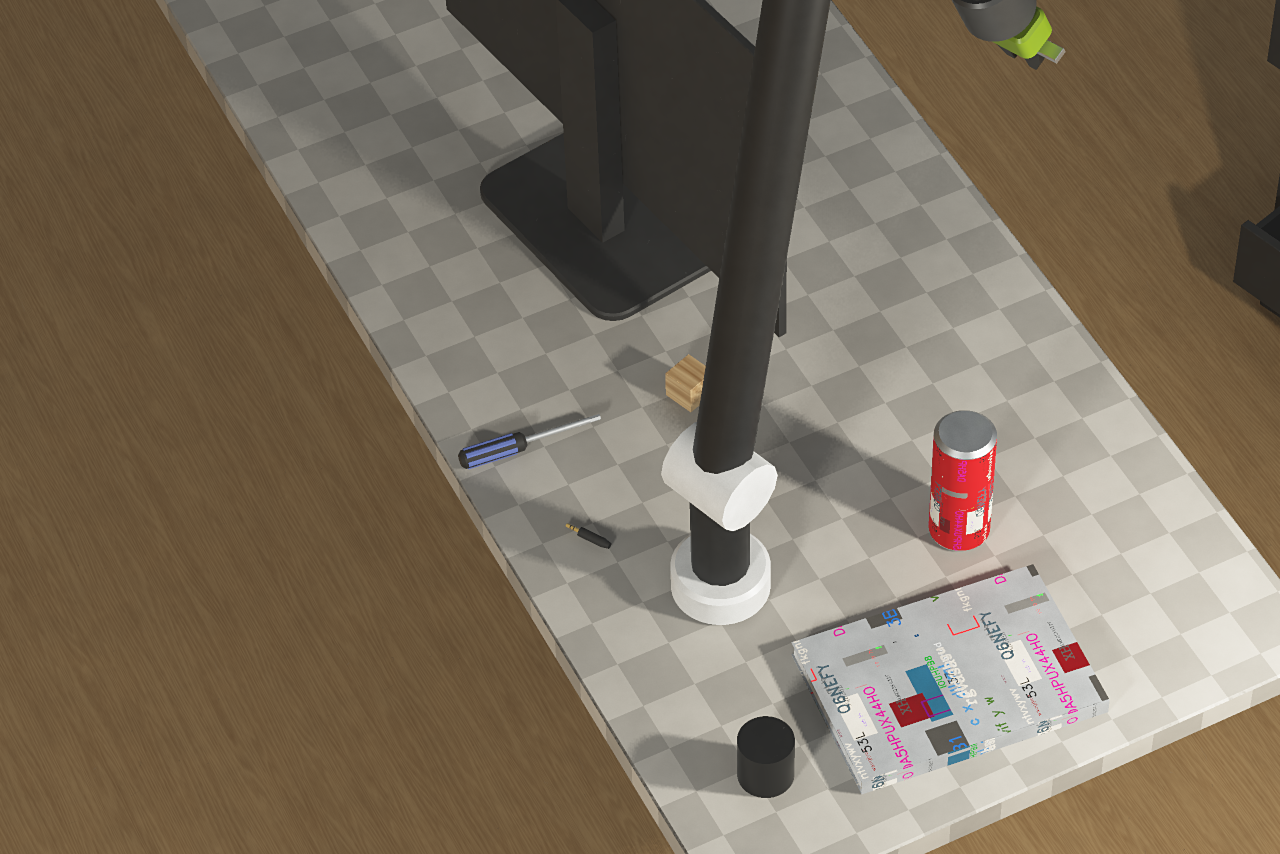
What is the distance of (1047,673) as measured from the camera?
3.171 meters

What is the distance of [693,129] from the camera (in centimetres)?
328.1

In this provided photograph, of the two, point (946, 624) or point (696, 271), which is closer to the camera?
point (946, 624)

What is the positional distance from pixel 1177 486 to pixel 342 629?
1276 millimetres

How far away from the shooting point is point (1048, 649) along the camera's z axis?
318.6cm

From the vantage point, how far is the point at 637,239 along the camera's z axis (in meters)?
3.502

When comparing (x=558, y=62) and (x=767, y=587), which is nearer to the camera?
(x=767, y=587)

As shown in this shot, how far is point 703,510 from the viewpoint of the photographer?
10.263 feet

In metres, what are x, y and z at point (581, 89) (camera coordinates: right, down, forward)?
(-0.052, -0.299, 3.371)

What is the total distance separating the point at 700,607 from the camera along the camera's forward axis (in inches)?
126.59

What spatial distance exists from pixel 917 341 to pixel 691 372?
21.4 centimetres

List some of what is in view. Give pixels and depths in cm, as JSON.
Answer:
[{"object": "plug", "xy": [590, 536], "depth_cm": 328.7}, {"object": "monitor", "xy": [621, 141], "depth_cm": 342.1}]

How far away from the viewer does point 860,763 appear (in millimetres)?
3118

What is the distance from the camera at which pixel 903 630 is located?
10.507 feet

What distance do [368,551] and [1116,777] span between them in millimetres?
890

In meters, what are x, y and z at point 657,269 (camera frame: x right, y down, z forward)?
(0.016, -0.144, 3.478)

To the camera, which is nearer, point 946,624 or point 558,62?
point 946,624

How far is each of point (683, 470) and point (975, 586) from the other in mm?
289
